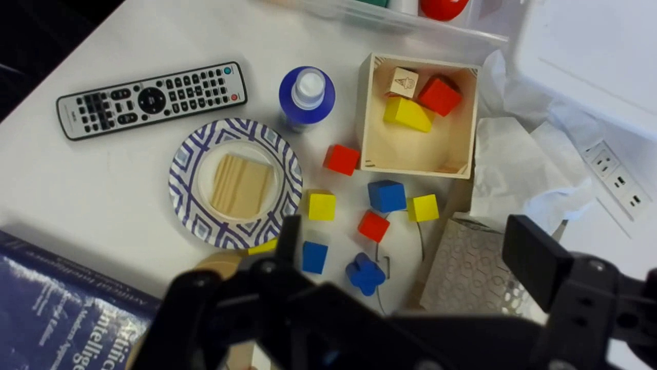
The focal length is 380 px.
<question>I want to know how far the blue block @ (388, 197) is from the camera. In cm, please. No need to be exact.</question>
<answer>Its depth is about 44 cm.</answer>
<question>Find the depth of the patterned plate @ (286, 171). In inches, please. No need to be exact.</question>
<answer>That's 18 in.</answer>
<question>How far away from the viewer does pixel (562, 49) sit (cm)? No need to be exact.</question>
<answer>I'd say 41 cm.</answer>
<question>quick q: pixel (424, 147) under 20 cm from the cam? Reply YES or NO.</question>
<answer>NO</answer>
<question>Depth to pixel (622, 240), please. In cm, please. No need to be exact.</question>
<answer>It's roughly 55 cm from the lens.</answer>
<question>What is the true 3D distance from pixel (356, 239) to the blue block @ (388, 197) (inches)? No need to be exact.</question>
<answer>Roughly 3 in in a straight line.</answer>
